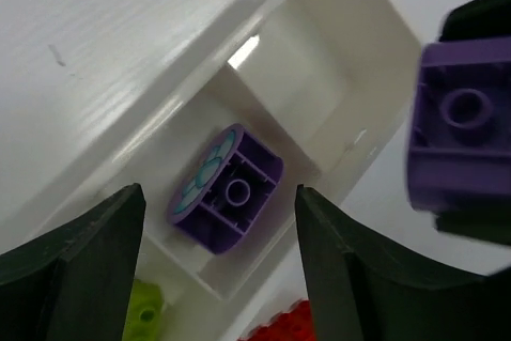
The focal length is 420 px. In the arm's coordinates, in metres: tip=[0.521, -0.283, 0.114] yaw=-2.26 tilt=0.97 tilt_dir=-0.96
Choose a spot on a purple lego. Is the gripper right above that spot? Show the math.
Purple lego: at (225, 188)
Spot straight below the gripper: (165, 184)
Gap right in the picture: about 0.022 m
Gap up in the picture: about -0.001 m
Picture right, in the arm's axes = (cos(yaw), sin(yaw)) = (cos(-2.26), sin(-2.26)) = (-0.636, -0.772)
Picture up, in the arm's axes = (-sin(yaw), cos(yaw)) = (0.772, -0.636)
Move = gap right * picture right + gap up * picture up = 0.022 * (-0.636, -0.772) + (-0.001) * (0.772, -0.636) = (-0.015, -0.016) m
Goal = tip + move = (0.521, -0.283) + (-0.015, -0.016) = (0.506, -0.299) m
Distance to move = sqrt((-0.015)^2 + (-0.016)^2) = 0.022 m
Lined up (within 0.02 m)? 0.022 >= 0.02, so no
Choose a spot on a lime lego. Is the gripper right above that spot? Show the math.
Lime lego: at (144, 314)
Spot straight below the gripper: (165, 184)
Gap right in the picture: about -0.014 m
Gap up in the picture: about -0.066 m
Picture right, in the arm's axes = (cos(yaw), sin(yaw)) = (cos(-2.26), sin(-2.26)) = (-0.636, -0.772)
Picture up, in the arm's axes = (-sin(yaw), cos(yaw)) = (0.772, -0.636)
Move = gap right * picture right + gap up * picture up = -0.014 * (-0.636, -0.772) + (-0.066) * (0.772, -0.636) = (-0.042, 0.053) m
Goal = tip + move = (0.521, -0.283) + (-0.042, 0.053) = (0.479, -0.230) m
Distance to move = sqrt((-0.042)^2 + 0.053^2) = 0.068 m
Lined up (within 0.02 m)? 0.068 >= 0.02, so no
